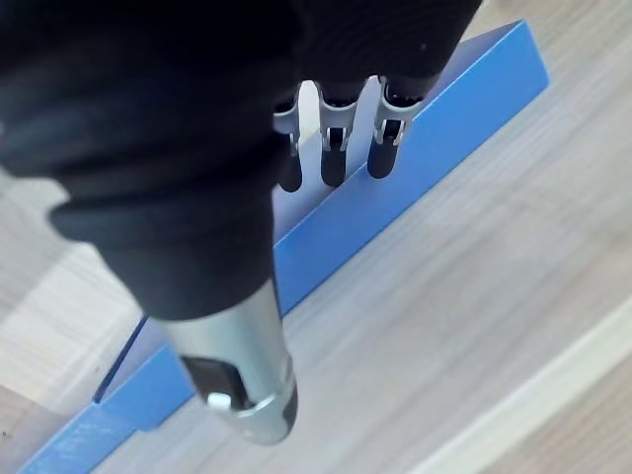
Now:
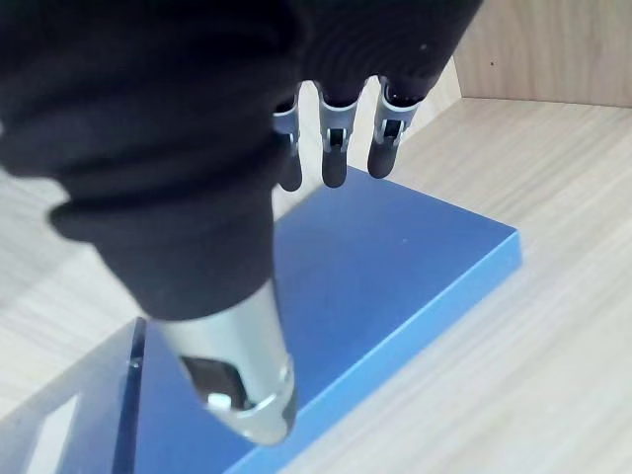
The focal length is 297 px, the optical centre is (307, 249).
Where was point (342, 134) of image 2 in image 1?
on the gripper
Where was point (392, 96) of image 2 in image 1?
on the gripper
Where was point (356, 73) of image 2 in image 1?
on the gripper
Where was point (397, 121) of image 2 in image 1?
on the gripper
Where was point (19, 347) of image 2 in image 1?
[69, 282]
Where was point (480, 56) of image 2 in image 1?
out of view
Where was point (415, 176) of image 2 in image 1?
hidden
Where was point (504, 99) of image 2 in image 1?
out of view
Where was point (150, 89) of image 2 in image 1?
on the gripper
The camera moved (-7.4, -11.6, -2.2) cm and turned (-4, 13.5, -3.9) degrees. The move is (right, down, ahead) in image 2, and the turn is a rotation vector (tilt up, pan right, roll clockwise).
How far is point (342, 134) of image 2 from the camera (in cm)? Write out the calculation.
Match in image 1: it moves with the camera, so can't triangulate
Estimated depth ≈ 14.7 cm
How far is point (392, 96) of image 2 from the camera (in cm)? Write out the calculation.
Match in image 1: it moves with the camera, so can't triangulate
Estimated depth ≈ 11.4 cm
